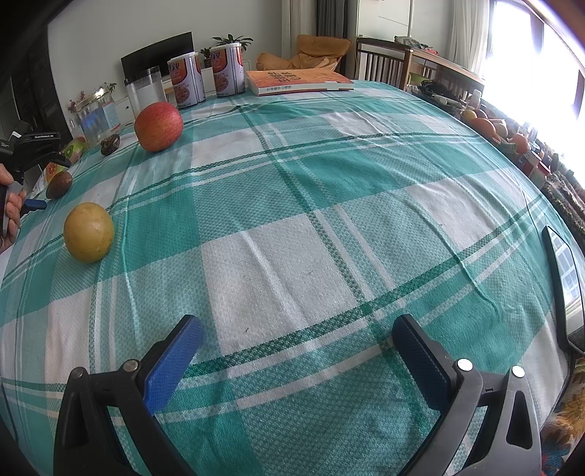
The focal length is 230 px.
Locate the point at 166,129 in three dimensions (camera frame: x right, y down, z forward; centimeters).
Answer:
(-15.4, -14.5, 20.6)

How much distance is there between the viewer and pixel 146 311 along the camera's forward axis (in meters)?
0.112

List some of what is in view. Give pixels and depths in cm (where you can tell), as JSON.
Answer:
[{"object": "yellow round fruit", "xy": [89, 231]}, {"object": "apple", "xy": [158, 126], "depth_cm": 19.8}]

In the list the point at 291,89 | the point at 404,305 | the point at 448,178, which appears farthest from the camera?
the point at 291,89

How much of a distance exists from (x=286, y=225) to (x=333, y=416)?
4.69 inches

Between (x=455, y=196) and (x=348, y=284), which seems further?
(x=455, y=196)

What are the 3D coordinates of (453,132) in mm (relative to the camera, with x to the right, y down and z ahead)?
(279, -211, 284)

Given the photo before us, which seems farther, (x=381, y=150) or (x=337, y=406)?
(x=381, y=150)

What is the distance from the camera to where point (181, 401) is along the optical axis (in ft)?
0.275

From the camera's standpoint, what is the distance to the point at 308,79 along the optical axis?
1.179ft

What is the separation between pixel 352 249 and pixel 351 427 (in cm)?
10.3

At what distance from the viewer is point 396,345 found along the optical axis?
99 mm

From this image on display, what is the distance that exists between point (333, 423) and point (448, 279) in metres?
0.111

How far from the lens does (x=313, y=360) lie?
10.0cm

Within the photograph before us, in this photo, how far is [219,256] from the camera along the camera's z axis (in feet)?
0.447

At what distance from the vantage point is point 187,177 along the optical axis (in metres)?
0.188

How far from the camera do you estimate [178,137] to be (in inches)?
9.28
